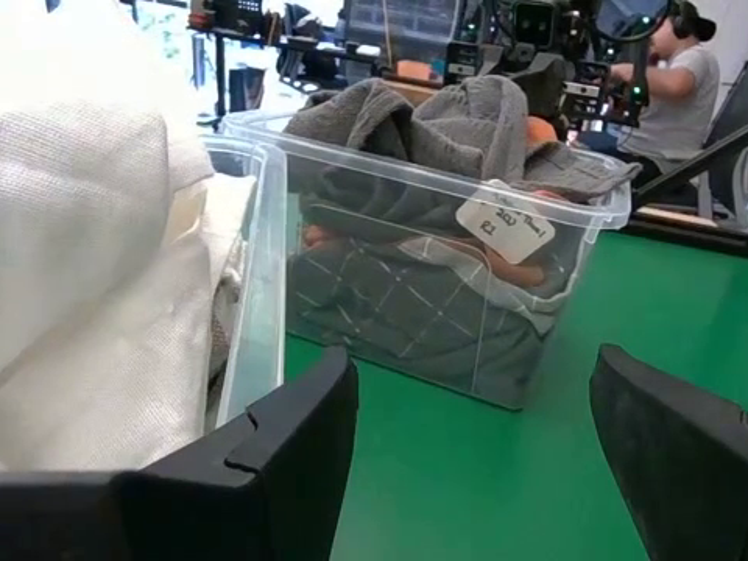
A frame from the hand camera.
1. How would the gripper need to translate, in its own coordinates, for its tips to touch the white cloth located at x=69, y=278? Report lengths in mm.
Left 86 millimeters, up 21 millimeters, forward 3 millimeters
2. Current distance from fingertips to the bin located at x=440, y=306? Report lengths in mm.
Approximately 241 millimeters
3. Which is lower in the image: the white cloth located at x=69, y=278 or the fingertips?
The fingertips
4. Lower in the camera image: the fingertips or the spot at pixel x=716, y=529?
The spot at pixel x=716, y=529
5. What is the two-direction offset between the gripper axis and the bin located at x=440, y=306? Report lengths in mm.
Left 1 millimeter, down 78 millimeters
